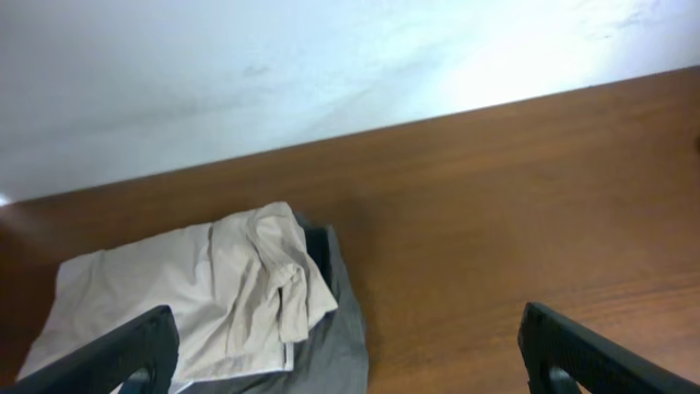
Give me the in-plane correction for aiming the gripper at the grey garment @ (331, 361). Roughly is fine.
left 1 inch, down 11 inches
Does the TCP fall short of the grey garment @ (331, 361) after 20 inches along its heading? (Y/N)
N
